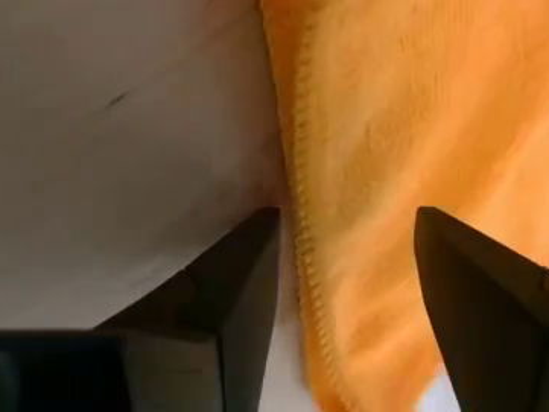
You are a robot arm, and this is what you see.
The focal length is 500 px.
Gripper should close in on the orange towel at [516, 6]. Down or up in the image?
up

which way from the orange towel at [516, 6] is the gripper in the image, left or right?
left

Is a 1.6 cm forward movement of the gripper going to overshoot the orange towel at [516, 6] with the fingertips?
no

